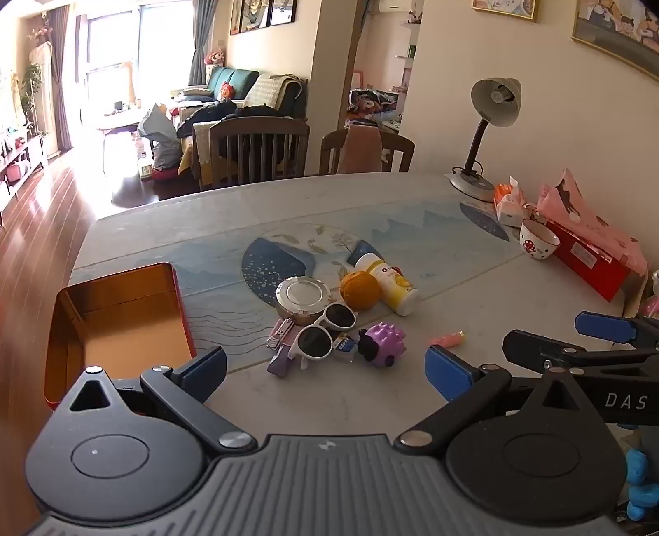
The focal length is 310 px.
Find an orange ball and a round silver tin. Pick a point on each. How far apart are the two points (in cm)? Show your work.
Orange ball: pixel (359, 290), depth: about 41.6 cm
Round silver tin: pixel (304, 297), depth: about 41.5 cm
Offset across the image: about 7.5 cm
Depth offset = 41.6 - 41.5 = 0.1 cm
Straight-line distance = sqrt(offset across the image^2 + depth offset^2) = sqrt(7.5^2 + 0.1^2) = 7.5 cm
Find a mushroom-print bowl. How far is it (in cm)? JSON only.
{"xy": [537, 239], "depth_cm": 58.0}
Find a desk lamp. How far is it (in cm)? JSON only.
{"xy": [475, 146], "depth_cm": 85.4}
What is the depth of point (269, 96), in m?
2.028
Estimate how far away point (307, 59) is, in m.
1.880
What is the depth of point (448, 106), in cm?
108.2
